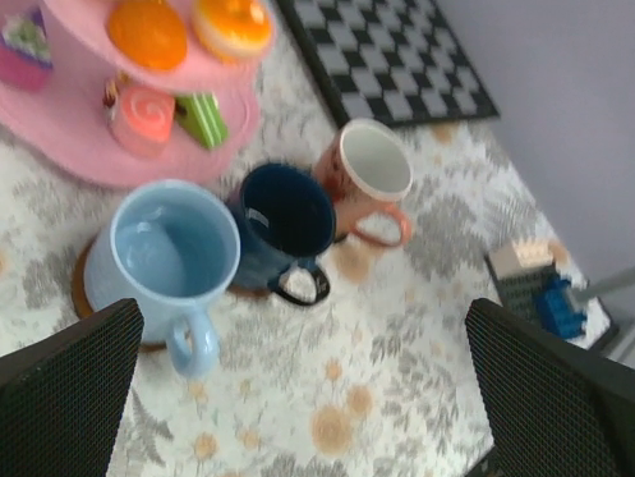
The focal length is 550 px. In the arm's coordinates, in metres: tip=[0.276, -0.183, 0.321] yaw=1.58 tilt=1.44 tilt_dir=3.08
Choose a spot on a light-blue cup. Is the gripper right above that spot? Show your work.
Light-blue cup: at (162, 258)
Spot straight below the gripper: (93, 461)
Error right in the image ≈ 0.019 m
Error up in the image ≈ 0.155 m
Image right, in the arm's axes = (cos(yaw), sin(yaw)) = (cos(1.58), sin(1.58)) = (-0.009, 1.000)
Image up, in the arm's axes = (-sin(yaw), cos(yaw)) = (-1.000, -0.009)
Move = error right × image right + error up × image up = 0.019 × (-0.009, 1.000) + 0.155 × (-1.000, -0.009) = (-0.155, 0.018) m
Target = tip + move = (0.276, -0.183) + (-0.155, 0.018) = (0.121, -0.165) m
Distance to move = √((-0.155)² + 0.018²) = 0.156 m
Lined up (within 0.02 m)? 0.156 ≥ 0.02, so no
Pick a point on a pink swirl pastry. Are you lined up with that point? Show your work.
Pink swirl pastry: at (143, 105)
Spot straight below the gripper: (93, 461)
Error right in the image ≈ -0.024 m, after correcting for the viewing angle (in raw pixels, the point is right of the landing spot)
Error up in the image ≈ 0.281 m
Image right, in the arm's axes = (cos(yaw), sin(yaw)) = (cos(1.58), sin(1.58)) = (-0.009, 1.000)
Image up, in the arm's axes = (-sin(yaw), cos(yaw)) = (-1.000, -0.009)
Move = error right × image right + error up × image up = -0.024 × (-0.009, 1.000) + 0.281 × (-1.000, -0.009) = (-0.281, -0.027) m
Target = tip + move = (0.276, -0.183) + (-0.281, -0.027) = (-0.005, -0.210) m
Distance to move = √((-0.281)² + (-0.027)²) = 0.282 m
Lined up (within 0.02 m)? 0.282 ≥ 0.02, so no
